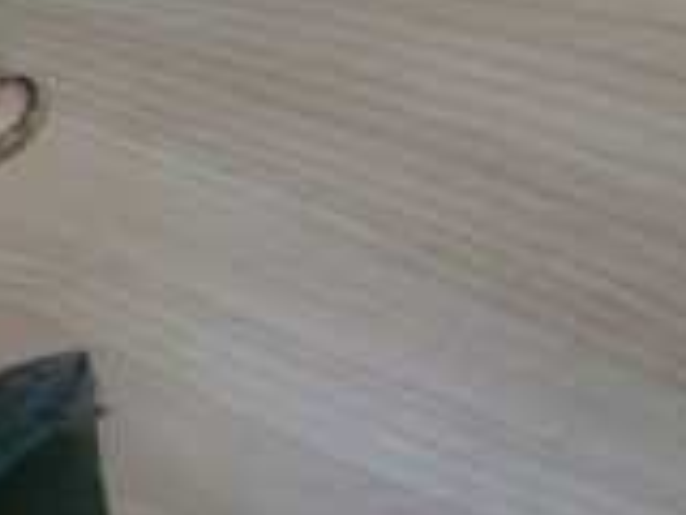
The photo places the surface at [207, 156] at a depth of 0.198 m.
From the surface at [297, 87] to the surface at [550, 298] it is 0.077 m.
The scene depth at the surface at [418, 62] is 0.204 m.
